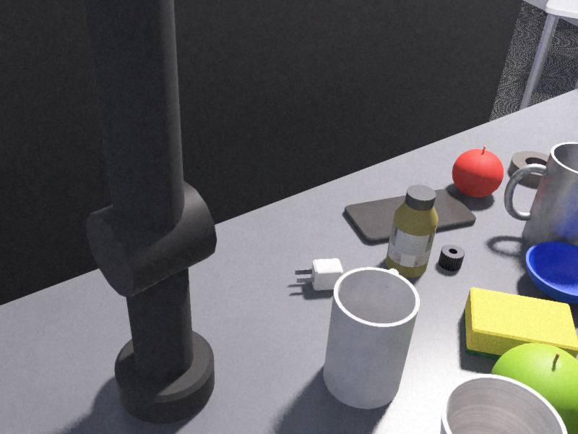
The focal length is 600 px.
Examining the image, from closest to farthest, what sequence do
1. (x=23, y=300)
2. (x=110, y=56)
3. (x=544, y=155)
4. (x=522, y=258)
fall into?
(x=110, y=56), (x=23, y=300), (x=522, y=258), (x=544, y=155)

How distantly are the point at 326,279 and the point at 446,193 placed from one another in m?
0.253

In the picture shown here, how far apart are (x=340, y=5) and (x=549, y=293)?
20.81 inches

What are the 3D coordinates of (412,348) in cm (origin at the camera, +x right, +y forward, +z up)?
(11.8, 57.5, -12.6)

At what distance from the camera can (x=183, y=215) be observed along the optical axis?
16.19 inches

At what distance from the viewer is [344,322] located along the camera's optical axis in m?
0.472

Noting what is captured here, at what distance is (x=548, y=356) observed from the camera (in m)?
0.476

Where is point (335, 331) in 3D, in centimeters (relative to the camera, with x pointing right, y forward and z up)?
(3.8, 48.9, -9.4)

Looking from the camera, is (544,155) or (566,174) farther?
(544,155)

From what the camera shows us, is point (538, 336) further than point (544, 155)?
No

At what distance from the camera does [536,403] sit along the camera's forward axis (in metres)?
0.437

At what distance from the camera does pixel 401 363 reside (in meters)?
0.498

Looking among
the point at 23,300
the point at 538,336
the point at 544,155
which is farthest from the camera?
the point at 544,155

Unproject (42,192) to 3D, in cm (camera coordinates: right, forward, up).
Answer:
(-31.4, 76.2, 3.1)

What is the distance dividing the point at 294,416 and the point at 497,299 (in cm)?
23.2

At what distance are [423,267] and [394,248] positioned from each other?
0.130 ft

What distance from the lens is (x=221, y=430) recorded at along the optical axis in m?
0.491

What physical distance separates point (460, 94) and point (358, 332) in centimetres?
88.1

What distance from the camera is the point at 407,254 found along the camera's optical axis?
0.641m

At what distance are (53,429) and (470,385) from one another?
331mm

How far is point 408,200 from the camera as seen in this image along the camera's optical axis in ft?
2.032

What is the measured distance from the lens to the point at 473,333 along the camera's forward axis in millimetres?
555

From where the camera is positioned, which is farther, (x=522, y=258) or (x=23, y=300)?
(x=522, y=258)
